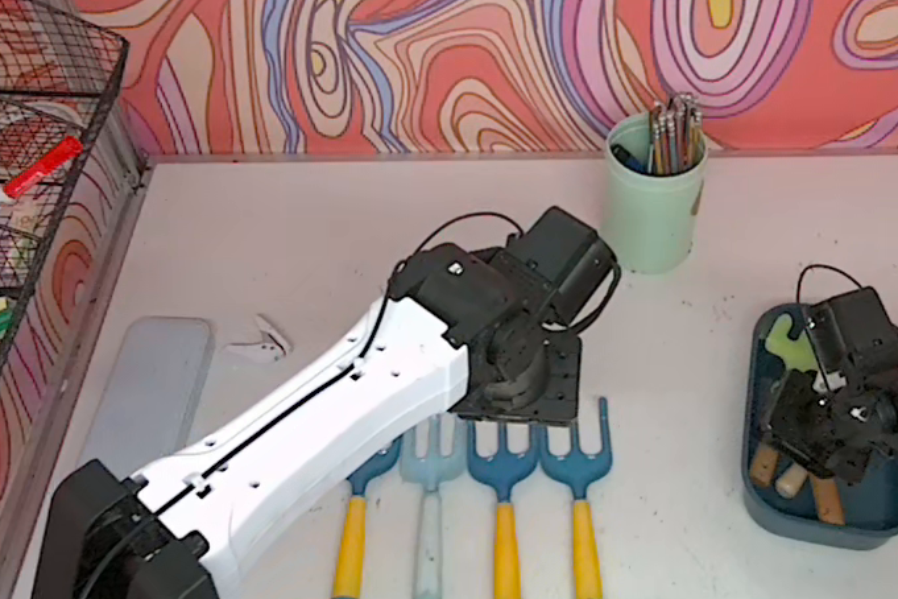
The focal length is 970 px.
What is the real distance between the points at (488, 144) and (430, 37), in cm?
17.9
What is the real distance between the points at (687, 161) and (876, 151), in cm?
35.4
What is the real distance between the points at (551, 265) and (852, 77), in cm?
70.2
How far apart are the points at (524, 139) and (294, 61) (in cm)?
30.0
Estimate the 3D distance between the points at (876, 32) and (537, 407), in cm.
68.2
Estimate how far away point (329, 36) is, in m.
1.137
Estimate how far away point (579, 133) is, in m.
1.253
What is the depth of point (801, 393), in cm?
87.5
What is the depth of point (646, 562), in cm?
90.6
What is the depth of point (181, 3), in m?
1.094
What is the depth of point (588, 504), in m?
0.934
